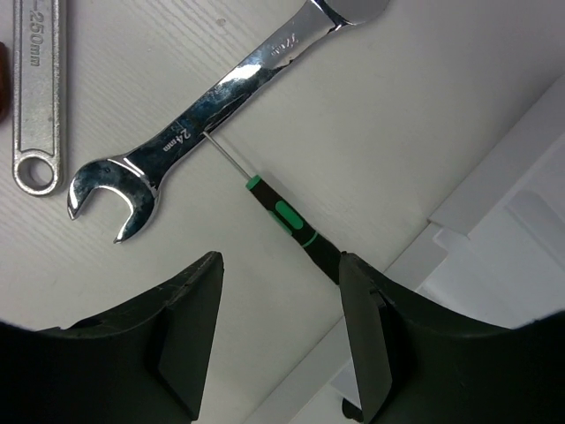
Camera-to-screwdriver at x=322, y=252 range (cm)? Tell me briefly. 21.3 cm, roughly.
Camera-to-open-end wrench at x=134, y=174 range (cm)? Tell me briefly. 19.7 cm, roughly.
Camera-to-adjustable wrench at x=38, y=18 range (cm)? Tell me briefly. 17.5 cm, roughly.
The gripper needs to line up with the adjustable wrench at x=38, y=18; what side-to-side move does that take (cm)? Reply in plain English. Roughly 12.3 cm to the left for the adjustable wrench at x=38, y=18.
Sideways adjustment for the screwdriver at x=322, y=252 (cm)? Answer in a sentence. It's 2.6 cm to the right.
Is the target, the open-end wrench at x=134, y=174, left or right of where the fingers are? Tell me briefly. My answer: left.
